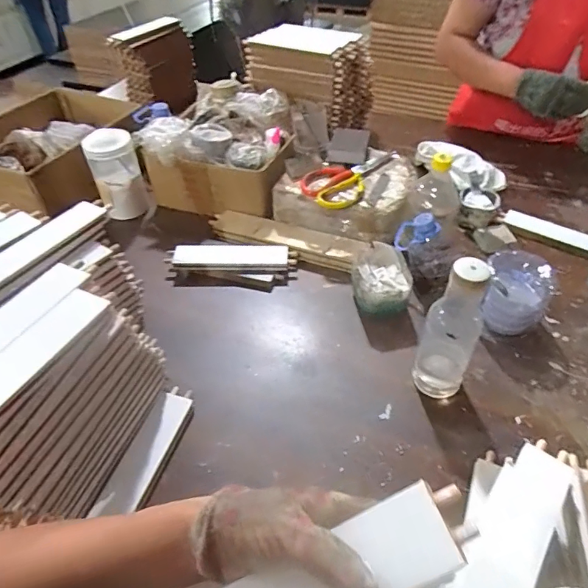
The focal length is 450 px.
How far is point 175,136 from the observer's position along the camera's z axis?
791 mm

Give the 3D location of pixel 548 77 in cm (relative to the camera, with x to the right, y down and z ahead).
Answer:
(50.0, -42.5, 84.7)

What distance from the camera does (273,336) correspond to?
682mm

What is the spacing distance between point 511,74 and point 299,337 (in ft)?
2.40

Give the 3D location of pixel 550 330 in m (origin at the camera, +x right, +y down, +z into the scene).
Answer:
(0.387, 0.055, 0.663)

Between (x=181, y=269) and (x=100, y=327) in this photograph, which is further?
(x=181, y=269)

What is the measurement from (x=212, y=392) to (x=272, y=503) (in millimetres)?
342

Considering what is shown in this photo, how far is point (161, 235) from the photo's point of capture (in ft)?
2.79

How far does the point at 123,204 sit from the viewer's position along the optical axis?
33.83 inches

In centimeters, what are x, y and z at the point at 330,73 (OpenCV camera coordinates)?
(7.6, -45.6, 91.3)

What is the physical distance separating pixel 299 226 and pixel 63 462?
50.8 cm

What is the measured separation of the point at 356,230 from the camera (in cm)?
75.5

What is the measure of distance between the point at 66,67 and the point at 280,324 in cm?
246.9

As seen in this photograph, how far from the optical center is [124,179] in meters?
0.84

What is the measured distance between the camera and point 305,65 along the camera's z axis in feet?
3.03

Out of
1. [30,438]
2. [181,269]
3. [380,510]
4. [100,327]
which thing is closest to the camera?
[380,510]

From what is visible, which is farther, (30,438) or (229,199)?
(229,199)

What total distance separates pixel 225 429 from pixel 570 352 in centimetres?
49.9

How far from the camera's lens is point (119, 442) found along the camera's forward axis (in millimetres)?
533

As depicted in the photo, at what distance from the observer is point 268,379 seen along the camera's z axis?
631 mm

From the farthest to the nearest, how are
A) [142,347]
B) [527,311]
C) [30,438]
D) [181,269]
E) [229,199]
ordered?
[229,199], [181,269], [527,311], [142,347], [30,438]

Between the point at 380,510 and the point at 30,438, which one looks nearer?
the point at 380,510

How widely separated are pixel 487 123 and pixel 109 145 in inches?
33.63
